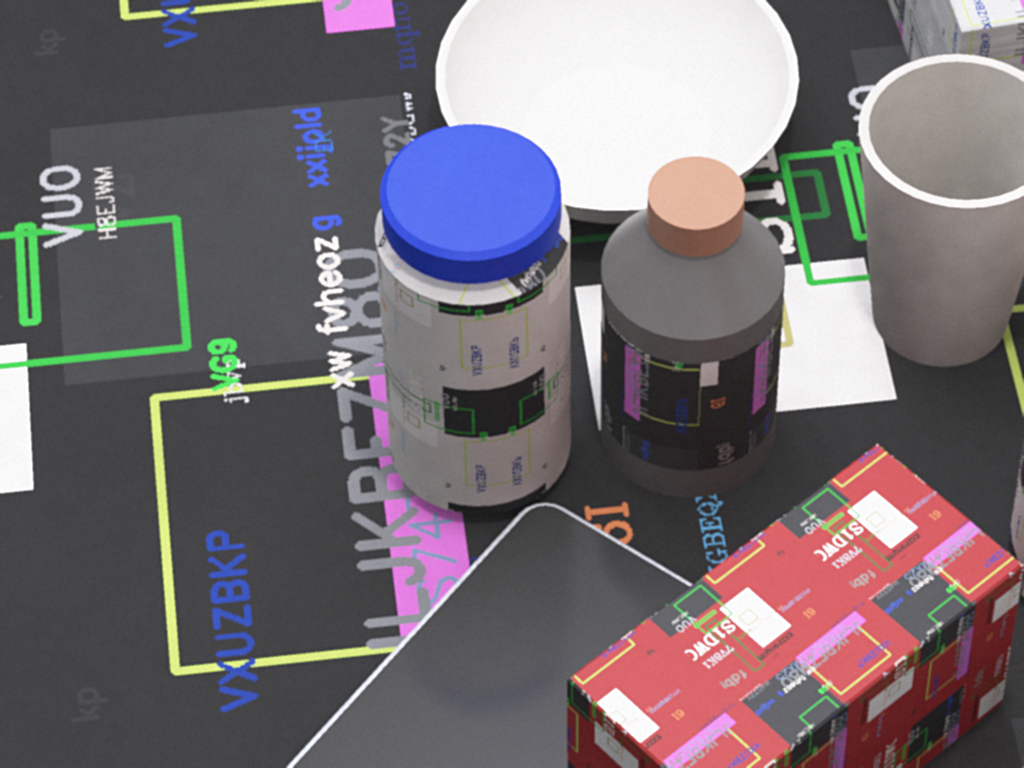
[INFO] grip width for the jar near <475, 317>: 0.059 m
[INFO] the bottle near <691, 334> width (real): 0.057 m
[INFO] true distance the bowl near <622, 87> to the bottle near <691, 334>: 0.196 m
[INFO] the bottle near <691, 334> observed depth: 1.160 m
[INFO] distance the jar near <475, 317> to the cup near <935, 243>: 0.162 m
